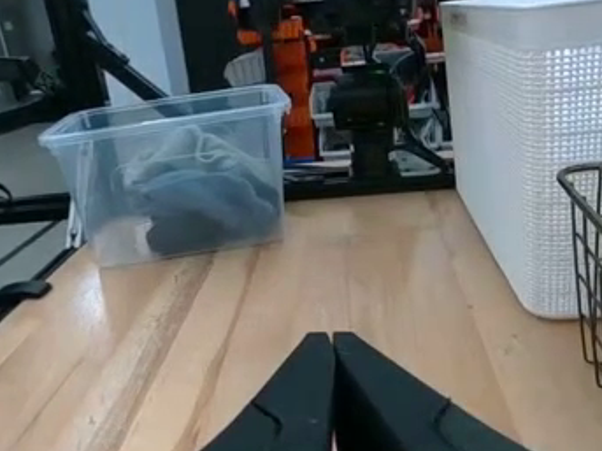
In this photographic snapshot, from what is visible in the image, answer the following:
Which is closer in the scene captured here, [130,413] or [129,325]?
[130,413]

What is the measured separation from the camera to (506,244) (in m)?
0.474

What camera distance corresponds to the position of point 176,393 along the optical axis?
15.27 inches

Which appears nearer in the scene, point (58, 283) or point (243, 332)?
point (243, 332)

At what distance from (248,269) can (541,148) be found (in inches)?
12.09

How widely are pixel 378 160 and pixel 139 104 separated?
319 millimetres

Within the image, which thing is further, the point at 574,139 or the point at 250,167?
the point at 250,167

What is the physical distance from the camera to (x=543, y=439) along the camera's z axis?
316mm

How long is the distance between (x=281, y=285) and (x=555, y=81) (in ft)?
0.946

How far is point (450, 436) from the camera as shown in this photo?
0.212ft

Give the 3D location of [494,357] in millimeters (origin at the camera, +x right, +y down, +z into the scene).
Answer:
(132, 91, 394)

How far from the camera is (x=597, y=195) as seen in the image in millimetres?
362

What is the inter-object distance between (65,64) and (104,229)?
0.832 ft

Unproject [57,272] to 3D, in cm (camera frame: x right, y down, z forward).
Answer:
(-27.6, 5.3, 62.4)

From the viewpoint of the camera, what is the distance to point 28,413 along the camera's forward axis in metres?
0.381

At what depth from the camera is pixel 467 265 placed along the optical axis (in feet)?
1.745

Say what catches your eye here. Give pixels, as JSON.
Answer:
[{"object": "clear plastic box", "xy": [176, 167]}]

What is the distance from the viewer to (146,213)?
605 millimetres
